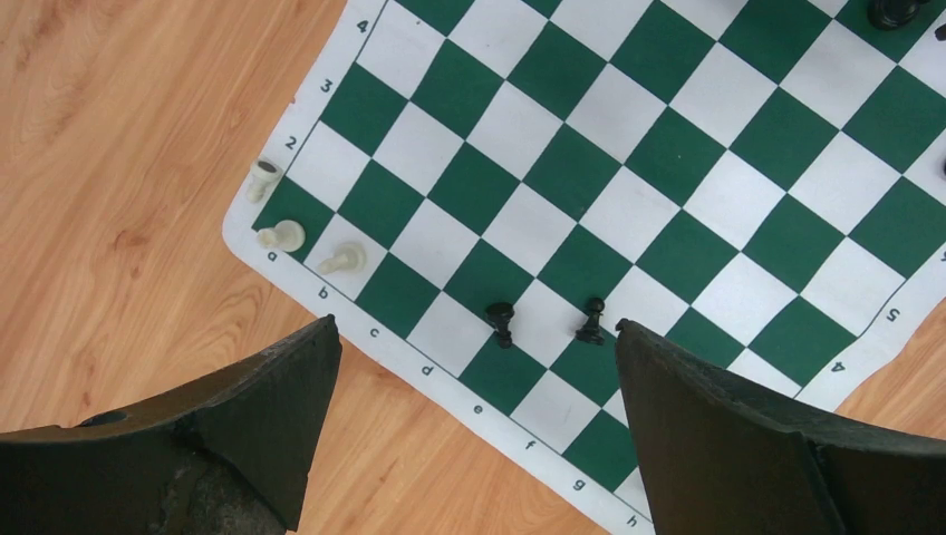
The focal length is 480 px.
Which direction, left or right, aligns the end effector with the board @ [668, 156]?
right
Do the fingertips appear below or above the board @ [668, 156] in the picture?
below
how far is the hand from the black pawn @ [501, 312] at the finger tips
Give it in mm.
107 millimeters
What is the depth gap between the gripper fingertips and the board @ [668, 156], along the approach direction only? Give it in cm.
11.9 centimeters
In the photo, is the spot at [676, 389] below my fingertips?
yes
